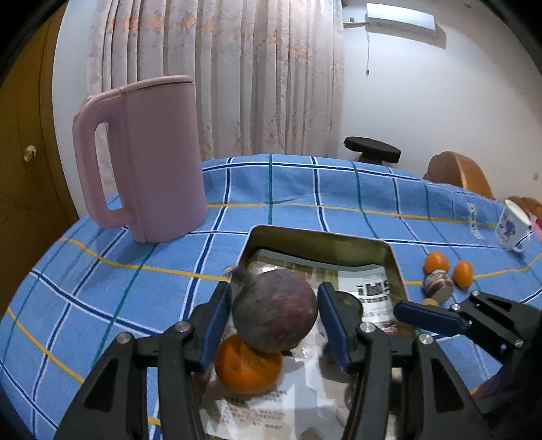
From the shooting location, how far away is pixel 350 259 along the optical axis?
0.220m

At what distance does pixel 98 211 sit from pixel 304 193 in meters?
0.307

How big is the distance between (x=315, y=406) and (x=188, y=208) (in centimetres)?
27.1

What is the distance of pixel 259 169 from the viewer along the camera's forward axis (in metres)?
0.353

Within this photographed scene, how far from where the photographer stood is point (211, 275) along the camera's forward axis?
21.6 centimetres

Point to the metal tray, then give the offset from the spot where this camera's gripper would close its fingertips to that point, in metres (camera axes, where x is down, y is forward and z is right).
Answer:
[322,237], offset (-0.031, 0.079, 0.051)

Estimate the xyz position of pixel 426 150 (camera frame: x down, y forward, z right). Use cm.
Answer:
(-101.7, 189.1, 188.0)

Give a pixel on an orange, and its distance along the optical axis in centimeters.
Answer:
(249,369), 10.4 centimeters

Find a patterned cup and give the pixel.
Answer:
(512, 230)

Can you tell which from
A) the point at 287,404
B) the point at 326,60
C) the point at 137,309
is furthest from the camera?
the point at 326,60

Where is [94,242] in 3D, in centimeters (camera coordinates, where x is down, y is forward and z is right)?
(1.4, 22.2, -26.2)

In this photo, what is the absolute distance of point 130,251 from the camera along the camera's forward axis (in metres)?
0.238

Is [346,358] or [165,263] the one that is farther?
[165,263]

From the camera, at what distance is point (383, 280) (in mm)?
197

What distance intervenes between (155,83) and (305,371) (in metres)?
0.310

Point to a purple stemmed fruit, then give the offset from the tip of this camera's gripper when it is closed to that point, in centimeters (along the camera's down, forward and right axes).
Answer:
(275, 315), offset (0.4, -3.7, 0.1)

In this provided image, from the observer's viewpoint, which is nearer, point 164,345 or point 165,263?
point 164,345

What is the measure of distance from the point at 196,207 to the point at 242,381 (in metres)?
0.239

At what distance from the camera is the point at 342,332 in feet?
0.238

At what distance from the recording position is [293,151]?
1652 mm

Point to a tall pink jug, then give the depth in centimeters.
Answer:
(149,159), 20.2 centimeters

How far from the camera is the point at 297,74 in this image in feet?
4.242
